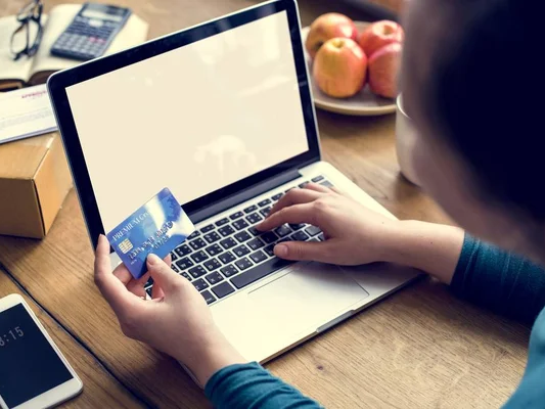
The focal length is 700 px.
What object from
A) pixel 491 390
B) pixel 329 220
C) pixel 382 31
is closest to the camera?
pixel 491 390

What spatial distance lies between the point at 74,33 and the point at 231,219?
565 mm

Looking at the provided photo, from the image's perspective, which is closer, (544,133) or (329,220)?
(544,133)

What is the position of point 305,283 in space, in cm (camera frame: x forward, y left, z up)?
(88, -4, -10)

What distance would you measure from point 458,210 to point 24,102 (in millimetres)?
745

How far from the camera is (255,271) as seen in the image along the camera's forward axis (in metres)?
0.89

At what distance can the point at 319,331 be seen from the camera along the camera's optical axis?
826 mm

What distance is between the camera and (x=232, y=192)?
0.98m

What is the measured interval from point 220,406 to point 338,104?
61 cm

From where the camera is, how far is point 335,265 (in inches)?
35.5

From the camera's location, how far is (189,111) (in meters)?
0.93

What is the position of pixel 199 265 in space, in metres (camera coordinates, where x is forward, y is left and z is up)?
(0.89, 0.09, -0.08)

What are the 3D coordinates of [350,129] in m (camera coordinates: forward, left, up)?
(1.17, -0.13, 0.13)

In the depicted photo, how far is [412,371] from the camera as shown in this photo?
79 centimetres

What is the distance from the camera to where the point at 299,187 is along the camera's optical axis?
1024 mm

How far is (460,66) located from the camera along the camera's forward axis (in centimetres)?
46

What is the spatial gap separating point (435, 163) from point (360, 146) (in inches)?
23.3

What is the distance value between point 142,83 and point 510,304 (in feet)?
1.73

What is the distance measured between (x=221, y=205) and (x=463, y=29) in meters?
0.56

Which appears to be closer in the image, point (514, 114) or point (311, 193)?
point (514, 114)

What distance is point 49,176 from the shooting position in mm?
955

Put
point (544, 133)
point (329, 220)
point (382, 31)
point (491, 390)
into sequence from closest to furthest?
1. point (544, 133)
2. point (491, 390)
3. point (329, 220)
4. point (382, 31)

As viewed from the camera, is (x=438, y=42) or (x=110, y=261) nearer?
(x=438, y=42)
